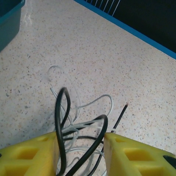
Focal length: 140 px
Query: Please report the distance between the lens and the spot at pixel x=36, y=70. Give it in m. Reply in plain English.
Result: I'd say 0.231 m.
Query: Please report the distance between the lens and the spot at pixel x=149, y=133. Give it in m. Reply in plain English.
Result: I'd say 0.231 m.
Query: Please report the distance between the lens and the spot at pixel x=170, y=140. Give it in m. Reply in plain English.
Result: I'd say 0.237 m.
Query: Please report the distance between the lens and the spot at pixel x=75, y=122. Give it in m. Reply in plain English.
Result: I'd say 0.198 m.
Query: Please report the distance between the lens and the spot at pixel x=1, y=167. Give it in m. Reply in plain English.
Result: I'd say 0.053 m.
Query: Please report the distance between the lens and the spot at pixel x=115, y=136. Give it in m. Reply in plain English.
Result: I'd say 0.083 m.
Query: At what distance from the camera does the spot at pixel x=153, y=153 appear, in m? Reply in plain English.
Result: About 0.066 m from the camera.
